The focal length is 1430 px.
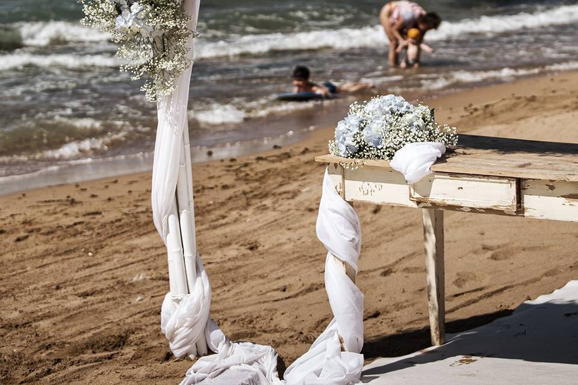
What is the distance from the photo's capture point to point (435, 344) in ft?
26.3

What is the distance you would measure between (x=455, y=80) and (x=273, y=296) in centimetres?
1482

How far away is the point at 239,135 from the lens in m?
18.5

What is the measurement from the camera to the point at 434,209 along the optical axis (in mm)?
7026

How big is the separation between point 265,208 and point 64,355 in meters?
4.40

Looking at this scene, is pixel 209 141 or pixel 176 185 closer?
pixel 176 185

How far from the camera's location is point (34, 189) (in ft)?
48.0

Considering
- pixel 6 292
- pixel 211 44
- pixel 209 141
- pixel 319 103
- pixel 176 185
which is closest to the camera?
pixel 176 185

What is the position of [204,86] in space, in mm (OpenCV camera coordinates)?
(-1401, -1760, 23656)

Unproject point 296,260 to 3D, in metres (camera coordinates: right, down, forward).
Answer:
(0.06, 0.50, 10.52)

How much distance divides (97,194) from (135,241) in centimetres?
255

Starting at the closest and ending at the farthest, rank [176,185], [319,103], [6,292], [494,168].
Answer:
[494,168]
[176,185]
[6,292]
[319,103]

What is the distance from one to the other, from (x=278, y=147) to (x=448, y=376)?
10.1 meters

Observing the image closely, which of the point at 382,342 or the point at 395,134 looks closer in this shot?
the point at 395,134

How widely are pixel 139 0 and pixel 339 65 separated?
2030 cm

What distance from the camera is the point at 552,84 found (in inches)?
836

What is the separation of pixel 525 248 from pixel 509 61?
1692 centimetres

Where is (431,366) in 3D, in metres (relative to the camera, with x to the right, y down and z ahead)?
(0.73, 0.89, 7.35)

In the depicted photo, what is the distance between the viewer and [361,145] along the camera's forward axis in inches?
269

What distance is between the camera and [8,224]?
1245 cm

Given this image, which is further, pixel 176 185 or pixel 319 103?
pixel 319 103

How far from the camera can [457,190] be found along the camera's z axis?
640 cm

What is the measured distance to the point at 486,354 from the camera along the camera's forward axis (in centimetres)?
756
